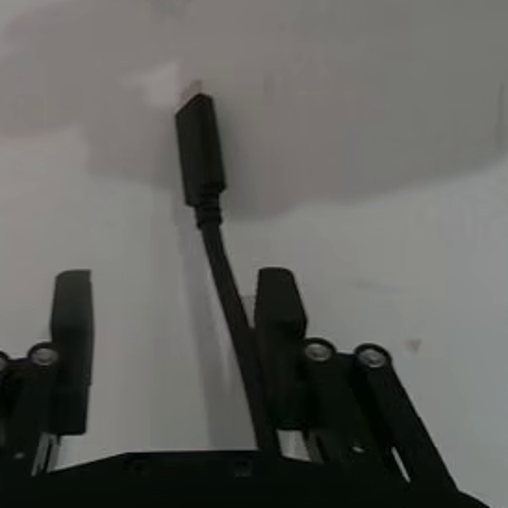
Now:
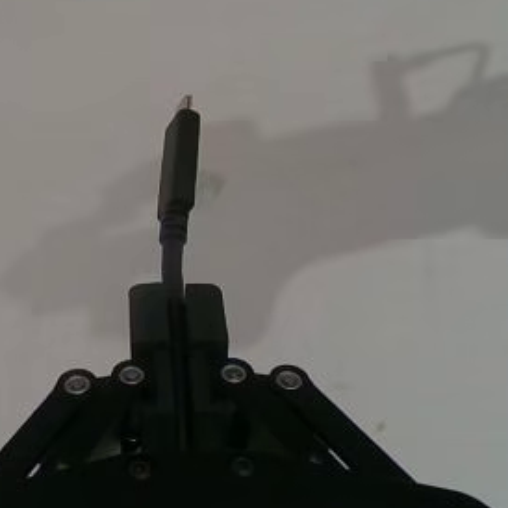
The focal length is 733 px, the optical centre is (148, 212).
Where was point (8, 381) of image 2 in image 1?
out of view
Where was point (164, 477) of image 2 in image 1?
on the gripper
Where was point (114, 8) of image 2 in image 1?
out of view
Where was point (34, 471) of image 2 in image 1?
on the gripper
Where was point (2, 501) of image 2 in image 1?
on the gripper
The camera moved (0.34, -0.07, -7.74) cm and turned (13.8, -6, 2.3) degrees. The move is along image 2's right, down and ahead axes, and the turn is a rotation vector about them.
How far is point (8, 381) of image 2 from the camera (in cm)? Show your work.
Match in image 1: out of view, so can't triangulate
Estimated depth ≈ 28.9 cm
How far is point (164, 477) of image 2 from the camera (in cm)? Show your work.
Match in image 1: it moves with the camera, so can't triangulate
Estimated depth ≈ 10.7 cm
